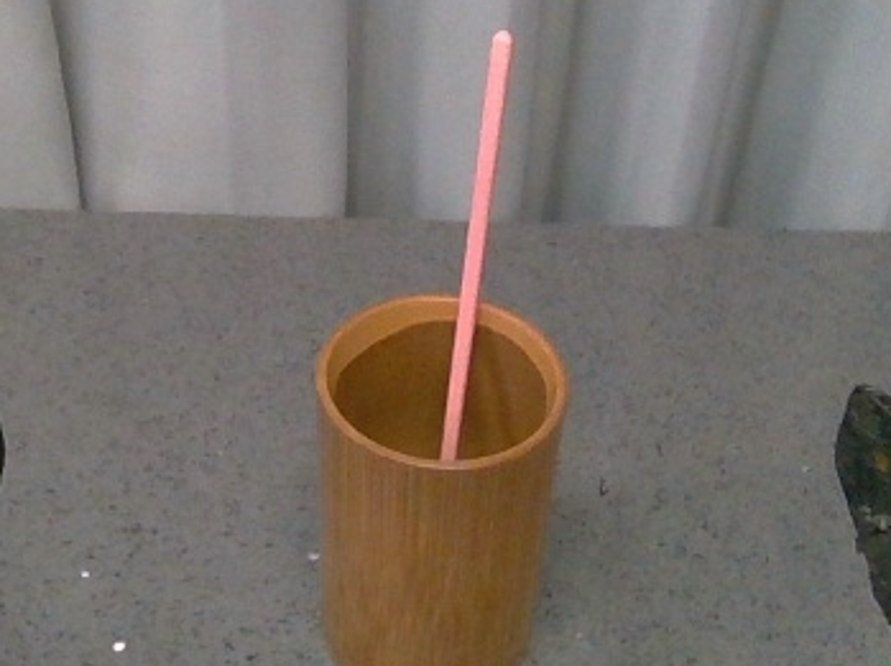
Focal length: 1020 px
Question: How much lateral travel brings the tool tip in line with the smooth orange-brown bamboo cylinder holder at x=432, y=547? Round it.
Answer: 3 cm right.

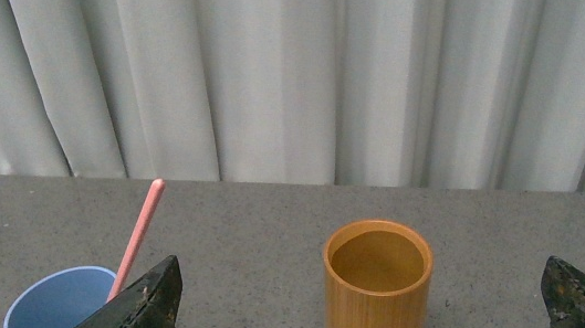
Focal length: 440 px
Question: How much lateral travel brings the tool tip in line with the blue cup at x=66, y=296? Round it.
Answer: 21 cm left.

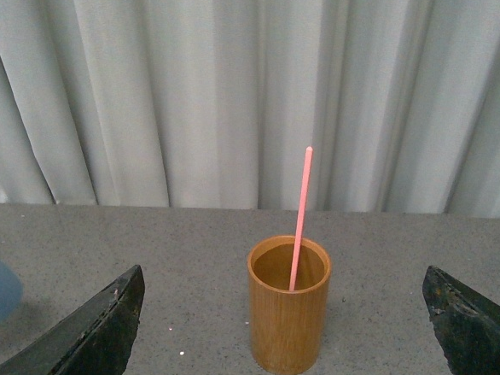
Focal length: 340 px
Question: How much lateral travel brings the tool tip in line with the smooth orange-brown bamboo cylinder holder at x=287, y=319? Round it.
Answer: 3 cm right.

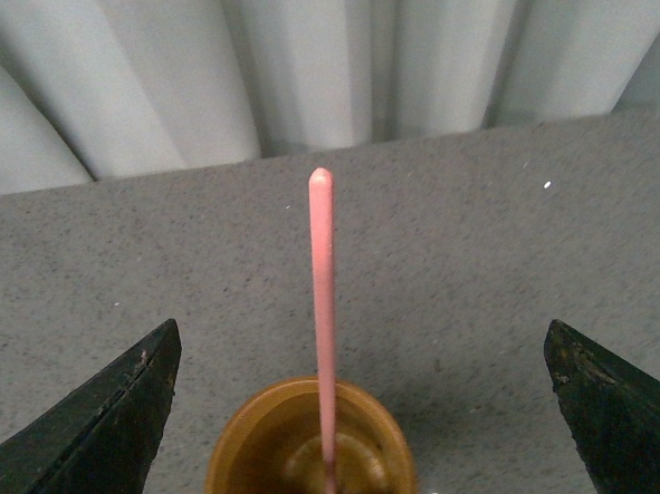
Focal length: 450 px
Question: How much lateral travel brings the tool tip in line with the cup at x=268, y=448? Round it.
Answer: 3 cm left.

